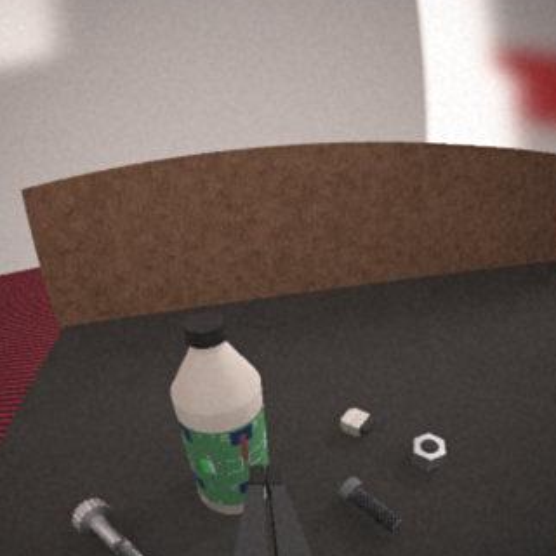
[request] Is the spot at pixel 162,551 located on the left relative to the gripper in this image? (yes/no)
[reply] Yes.
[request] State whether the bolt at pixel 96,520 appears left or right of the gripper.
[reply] Left.
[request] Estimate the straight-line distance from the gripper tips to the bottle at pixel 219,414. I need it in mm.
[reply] 97 mm.
